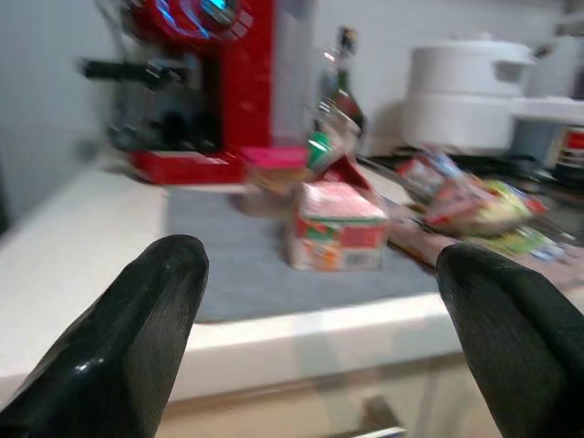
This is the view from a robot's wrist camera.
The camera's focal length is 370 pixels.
| the carton depth (from camera) | 27 cm |
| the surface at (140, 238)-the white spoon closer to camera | no white spoon visible |
